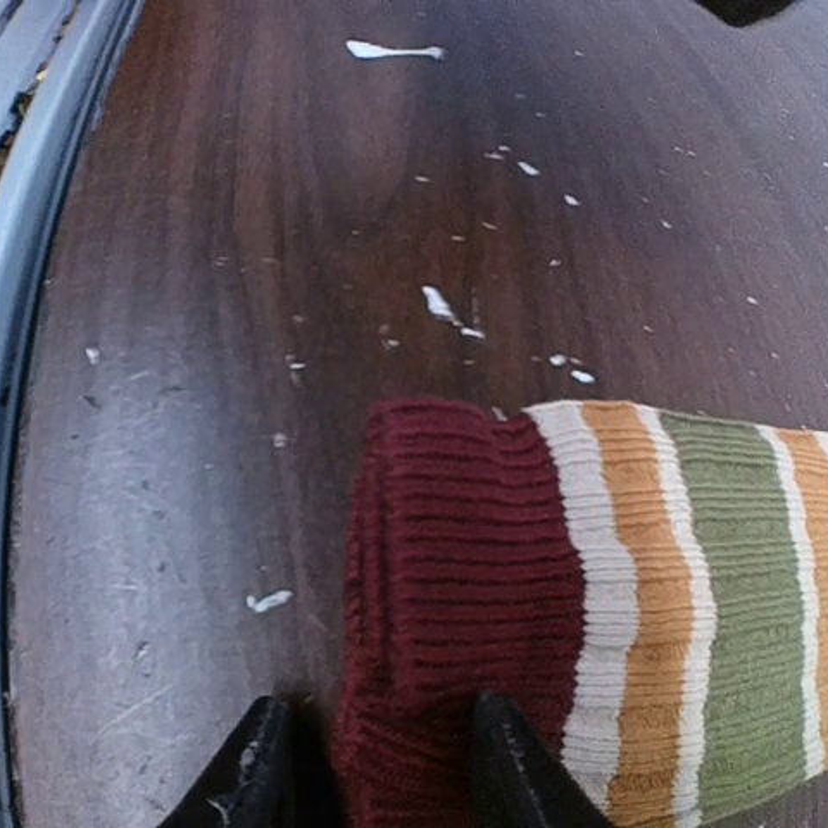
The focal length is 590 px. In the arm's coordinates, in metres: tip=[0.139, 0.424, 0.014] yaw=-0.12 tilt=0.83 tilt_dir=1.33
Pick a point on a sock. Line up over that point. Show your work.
Sock: pixel (685, 590)
Going straight down, the gripper lands at: (383, 725)
Offset right in the image ≈ 0.059 m
Offset up in the image ≈ 0.020 m
Image right, in the arm's axes = (cos(yaw), sin(yaw)) = (cos(-0.12), sin(-0.12)) = (0.993, -0.120)
Image up, in the arm's axes = (-sin(yaw), cos(yaw)) = (0.120, 0.993)
Move = offset right × image right + offset up × image up = 0.059 × (0.993, -0.120) + 0.020 × (0.120, 0.993) = (0.061, 0.013) m
Target = tip + move = (0.139, 0.424) + (0.061, 0.013) = (0.200, 0.437) m
Length of the move = √(0.061² + 0.013²) = 0.062 m
Lined up to begin with (within 0.02 m)? 0.062 ≥ 0.02, so no
